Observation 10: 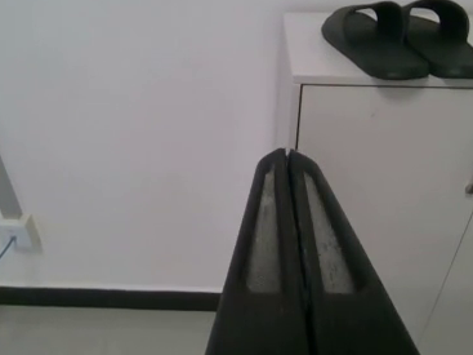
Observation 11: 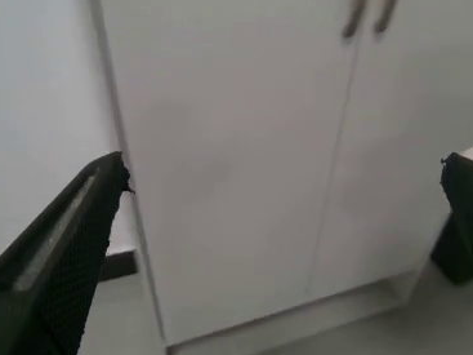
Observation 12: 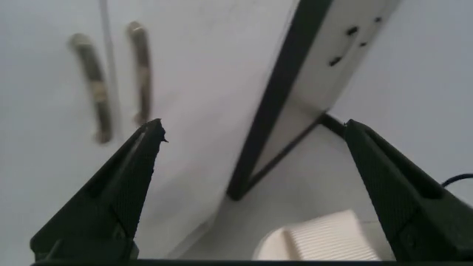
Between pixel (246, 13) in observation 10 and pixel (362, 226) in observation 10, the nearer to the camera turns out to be pixel (362, 226) in observation 10.
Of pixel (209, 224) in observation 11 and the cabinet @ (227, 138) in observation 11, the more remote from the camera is pixel (209, 224) in observation 11.
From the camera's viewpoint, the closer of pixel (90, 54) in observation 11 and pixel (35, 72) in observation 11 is pixel (90, 54) in observation 11.
